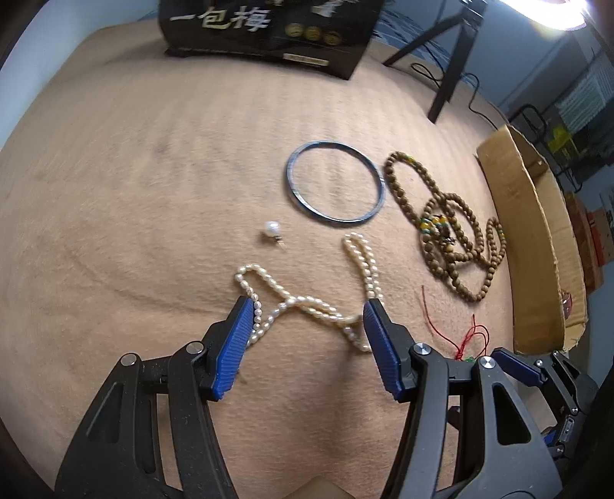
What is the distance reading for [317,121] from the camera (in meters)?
0.176

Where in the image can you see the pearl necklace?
(307, 303)

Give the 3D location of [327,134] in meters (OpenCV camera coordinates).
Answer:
(0.016, -0.085, 0.173)

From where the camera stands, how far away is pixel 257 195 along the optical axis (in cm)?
14.0

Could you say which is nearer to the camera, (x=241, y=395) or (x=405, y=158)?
(x=241, y=395)

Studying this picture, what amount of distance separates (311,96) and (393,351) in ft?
0.690

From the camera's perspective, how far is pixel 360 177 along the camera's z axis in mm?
164

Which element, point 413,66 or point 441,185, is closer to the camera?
point 441,185

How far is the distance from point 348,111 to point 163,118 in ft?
0.529

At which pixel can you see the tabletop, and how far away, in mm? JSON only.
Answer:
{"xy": [154, 192], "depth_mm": 123}

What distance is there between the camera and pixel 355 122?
18.9 centimetres

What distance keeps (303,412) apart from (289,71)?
11.23 inches

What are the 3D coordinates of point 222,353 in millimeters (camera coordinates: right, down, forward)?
(-30, 39, 73)

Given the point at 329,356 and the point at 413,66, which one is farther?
the point at 413,66

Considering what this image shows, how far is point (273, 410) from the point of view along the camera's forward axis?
0.326ft

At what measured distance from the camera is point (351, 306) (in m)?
0.130

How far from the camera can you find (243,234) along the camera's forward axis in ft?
0.423

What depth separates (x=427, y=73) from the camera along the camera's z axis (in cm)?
30.9

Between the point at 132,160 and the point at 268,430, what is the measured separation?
0.625 ft
